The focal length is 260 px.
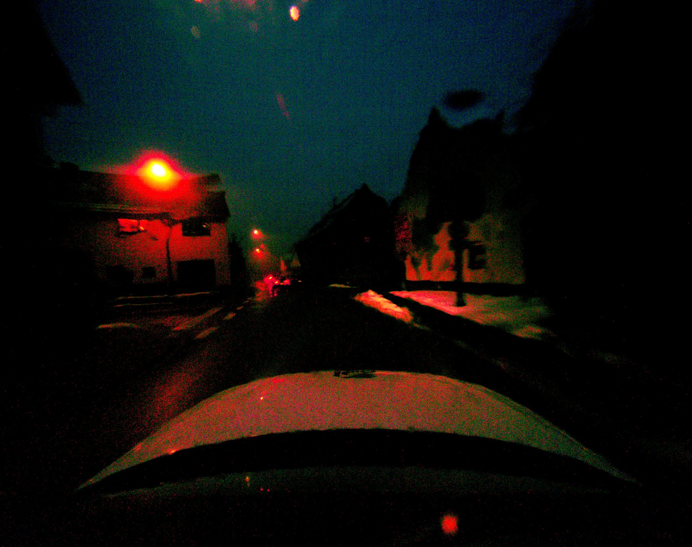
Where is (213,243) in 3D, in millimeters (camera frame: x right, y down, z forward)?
(-10725, -2189, 20270)

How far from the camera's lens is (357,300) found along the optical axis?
14.2 meters

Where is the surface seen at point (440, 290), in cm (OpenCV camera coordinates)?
(514, 102, 1480)

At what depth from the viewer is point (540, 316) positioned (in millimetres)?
7072

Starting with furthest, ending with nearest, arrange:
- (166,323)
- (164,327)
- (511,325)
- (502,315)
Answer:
1. (166,323)
2. (164,327)
3. (502,315)
4. (511,325)

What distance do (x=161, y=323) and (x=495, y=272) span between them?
13422 millimetres

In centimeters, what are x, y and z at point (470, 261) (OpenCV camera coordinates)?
(597, -50, 1295)

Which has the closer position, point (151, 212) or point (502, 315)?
point (502, 315)

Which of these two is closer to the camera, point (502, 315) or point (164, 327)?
point (502, 315)

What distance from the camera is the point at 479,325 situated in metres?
6.73

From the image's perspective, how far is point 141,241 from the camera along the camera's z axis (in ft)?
59.5

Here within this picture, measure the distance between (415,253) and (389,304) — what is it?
6821 mm

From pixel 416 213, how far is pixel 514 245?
6.60 meters

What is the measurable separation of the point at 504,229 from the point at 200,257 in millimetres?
20110

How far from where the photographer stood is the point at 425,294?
12071 mm

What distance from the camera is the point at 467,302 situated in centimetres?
933

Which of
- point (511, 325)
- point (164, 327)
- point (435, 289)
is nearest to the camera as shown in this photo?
point (511, 325)

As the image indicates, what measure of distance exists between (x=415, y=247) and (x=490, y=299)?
766 centimetres

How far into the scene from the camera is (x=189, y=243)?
768 inches

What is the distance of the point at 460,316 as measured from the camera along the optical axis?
25.6ft

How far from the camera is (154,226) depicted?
727 inches

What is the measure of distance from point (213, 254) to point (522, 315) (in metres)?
20.4

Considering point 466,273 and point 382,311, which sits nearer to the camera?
point 382,311
